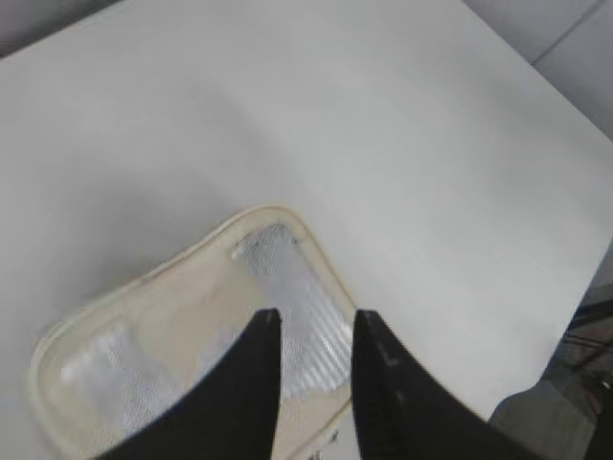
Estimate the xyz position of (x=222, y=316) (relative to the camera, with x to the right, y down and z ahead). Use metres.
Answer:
(-0.049, 0.060, 0.277)

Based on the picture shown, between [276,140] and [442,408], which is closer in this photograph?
[442,408]

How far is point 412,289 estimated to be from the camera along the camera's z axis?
477mm

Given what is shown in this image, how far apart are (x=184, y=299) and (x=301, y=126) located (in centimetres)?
28.2

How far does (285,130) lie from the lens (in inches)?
19.47

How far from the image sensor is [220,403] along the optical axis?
0.250 ft

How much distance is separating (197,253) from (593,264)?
0.509 meters

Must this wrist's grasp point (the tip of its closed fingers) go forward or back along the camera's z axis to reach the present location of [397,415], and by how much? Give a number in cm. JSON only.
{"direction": "back", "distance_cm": 4.7}

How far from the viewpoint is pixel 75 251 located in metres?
0.383

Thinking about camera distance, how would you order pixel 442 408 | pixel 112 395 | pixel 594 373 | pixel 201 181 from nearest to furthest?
1. pixel 442 408
2. pixel 112 395
3. pixel 201 181
4. pixel 594 373

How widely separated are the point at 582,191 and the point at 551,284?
0.156 meters

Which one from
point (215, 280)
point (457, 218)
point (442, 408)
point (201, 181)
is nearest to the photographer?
point (442, 408)

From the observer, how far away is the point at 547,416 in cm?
121.1

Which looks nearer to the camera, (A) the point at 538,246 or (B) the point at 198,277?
(B) the point at 198,277

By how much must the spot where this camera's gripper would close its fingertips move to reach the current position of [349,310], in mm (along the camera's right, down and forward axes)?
(26, 31, 188)

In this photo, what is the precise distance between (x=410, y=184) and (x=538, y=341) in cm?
21.5

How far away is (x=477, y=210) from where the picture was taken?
0.545 meters

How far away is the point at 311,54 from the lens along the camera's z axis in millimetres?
545

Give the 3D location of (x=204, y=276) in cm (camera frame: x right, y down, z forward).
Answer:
(-6.0, 3.7, 27.8)

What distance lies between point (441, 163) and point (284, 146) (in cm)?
19.1

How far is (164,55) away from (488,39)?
44.7 centimetres

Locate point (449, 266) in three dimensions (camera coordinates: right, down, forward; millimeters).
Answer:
(152, 56, 502)

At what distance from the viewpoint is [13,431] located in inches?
12.94

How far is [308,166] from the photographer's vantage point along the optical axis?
489 millimetres

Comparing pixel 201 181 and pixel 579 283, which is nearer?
pixel 201 181

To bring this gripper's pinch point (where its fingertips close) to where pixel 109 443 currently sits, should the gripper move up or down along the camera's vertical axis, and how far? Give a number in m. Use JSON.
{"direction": "down", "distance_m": 0.080}

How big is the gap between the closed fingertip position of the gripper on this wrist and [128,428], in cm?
16.6
